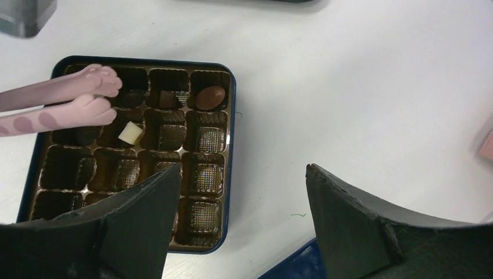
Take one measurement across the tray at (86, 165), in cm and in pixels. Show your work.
Actual span: about 18.5 cm
Edges: (35, 146), (231, 160)
Span in pixels = sqrt((231 - 35)^2 + (160 - 146)^2) = 196 px
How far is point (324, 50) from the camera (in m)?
0.328
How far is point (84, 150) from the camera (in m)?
0.255
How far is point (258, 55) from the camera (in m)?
0.323
